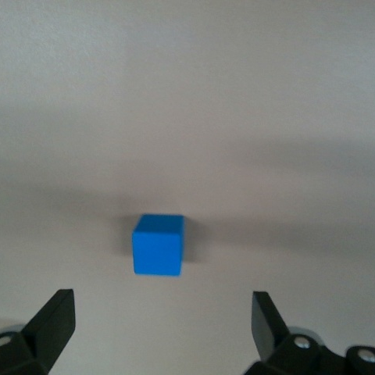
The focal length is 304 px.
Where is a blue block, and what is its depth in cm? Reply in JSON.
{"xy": [158, 244], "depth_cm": 30.3}
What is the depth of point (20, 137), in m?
0.328
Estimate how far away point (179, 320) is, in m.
0.393
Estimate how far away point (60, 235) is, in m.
0.364
